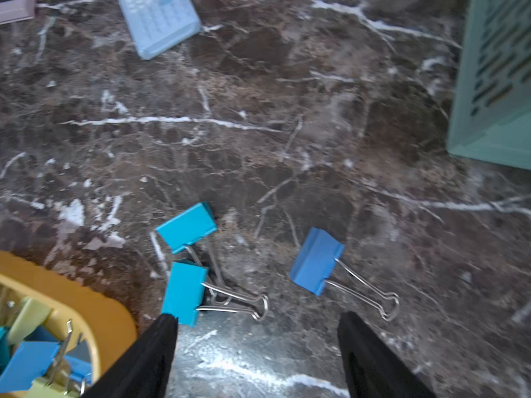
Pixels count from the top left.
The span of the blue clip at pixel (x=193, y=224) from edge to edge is 3.1 cm.
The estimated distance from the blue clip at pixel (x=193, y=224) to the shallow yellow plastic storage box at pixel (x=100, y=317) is 10.5 cm.
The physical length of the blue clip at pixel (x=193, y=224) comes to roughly 5.2 cm.
